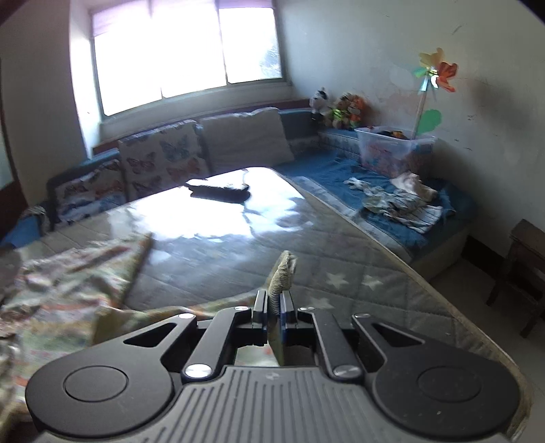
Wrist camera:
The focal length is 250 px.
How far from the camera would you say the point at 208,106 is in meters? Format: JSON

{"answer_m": 2.24}

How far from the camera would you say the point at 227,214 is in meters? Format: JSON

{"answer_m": 0.42}

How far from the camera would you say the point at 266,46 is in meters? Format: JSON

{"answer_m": 2.24}

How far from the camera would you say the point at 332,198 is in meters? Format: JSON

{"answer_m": 1.15}

